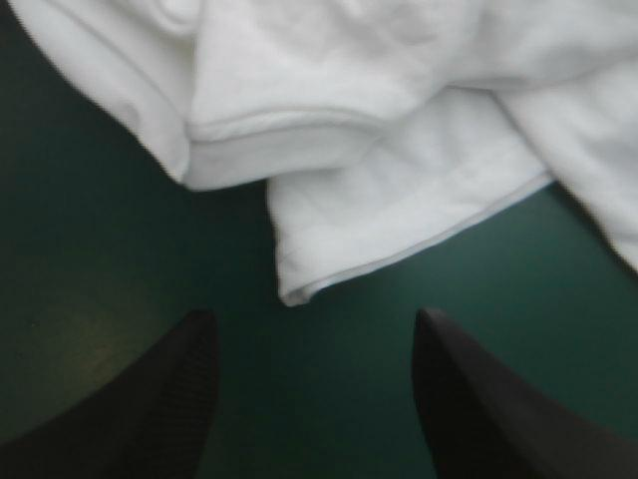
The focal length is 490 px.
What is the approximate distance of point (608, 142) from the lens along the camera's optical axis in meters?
0.197

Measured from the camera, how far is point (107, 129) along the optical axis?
192 mm

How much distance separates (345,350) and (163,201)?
0.308 feet

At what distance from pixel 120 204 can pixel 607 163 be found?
0.194 metres

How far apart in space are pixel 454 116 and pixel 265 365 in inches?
4.97

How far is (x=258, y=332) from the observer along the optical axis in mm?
199

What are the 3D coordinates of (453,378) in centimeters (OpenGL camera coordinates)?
(2.5, -3.0, -9.1)

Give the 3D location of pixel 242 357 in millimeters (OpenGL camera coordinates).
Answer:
(-29, -57, -198)

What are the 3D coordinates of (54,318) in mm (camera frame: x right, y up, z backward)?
(-102, -41, -194)

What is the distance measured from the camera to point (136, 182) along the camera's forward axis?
194mm

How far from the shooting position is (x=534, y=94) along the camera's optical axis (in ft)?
0.647

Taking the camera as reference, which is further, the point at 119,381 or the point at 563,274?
the point at 563,274

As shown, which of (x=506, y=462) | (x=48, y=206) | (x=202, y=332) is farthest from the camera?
(x=48, y=206)

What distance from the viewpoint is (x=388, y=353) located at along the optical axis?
0.657 ft

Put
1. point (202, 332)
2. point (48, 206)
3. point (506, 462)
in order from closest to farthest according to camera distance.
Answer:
1. point (506, 462)
2. point (202, 332)
3. point (48, 206)

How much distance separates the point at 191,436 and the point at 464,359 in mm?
55

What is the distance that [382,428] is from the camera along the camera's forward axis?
0.654ft

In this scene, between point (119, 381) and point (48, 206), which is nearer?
point (119, 381)

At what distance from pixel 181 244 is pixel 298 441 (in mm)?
91

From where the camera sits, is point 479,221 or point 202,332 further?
point 479,221

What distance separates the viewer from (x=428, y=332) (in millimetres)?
105

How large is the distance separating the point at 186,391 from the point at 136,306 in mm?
112

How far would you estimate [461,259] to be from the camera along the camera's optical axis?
201mm
